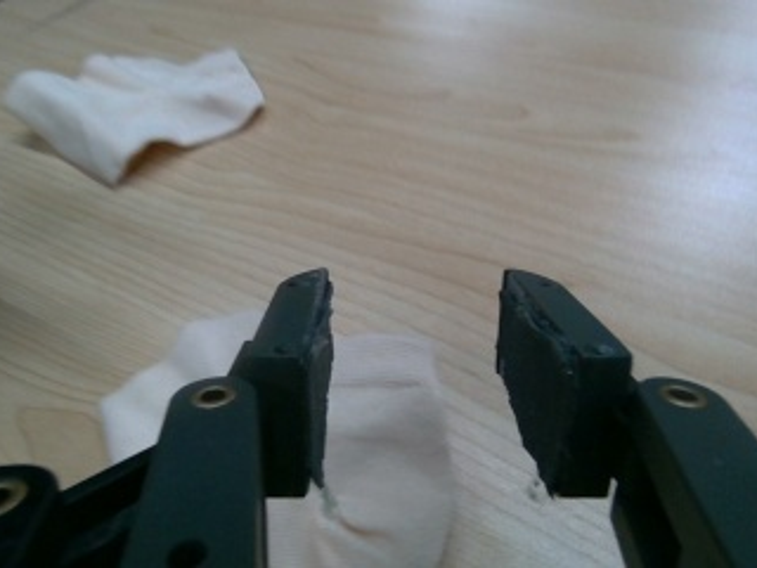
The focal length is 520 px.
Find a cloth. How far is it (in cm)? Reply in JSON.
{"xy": [140, 100], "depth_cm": 26.3}
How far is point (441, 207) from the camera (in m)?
0.214
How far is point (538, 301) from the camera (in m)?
0.086
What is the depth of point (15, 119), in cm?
28.7
